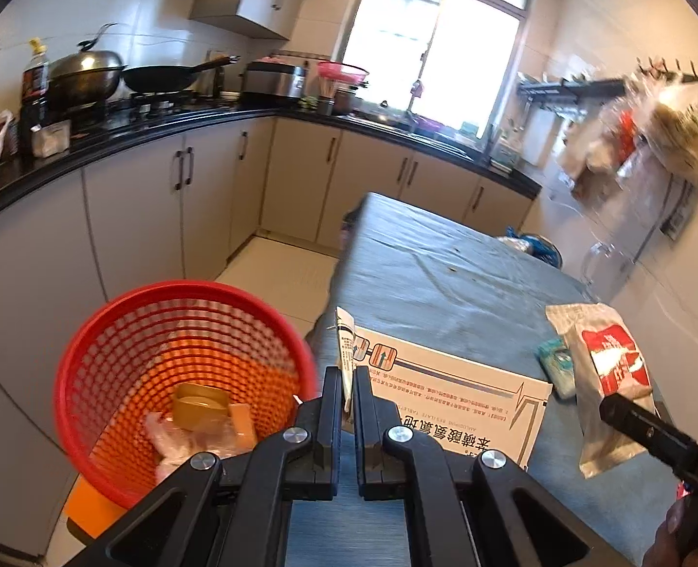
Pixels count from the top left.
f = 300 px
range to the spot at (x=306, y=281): 1.5 m
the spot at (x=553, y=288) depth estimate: 0.5 m
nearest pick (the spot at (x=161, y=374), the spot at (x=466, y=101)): The spot at (x=161, y=374)
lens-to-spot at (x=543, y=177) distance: 1.3 m
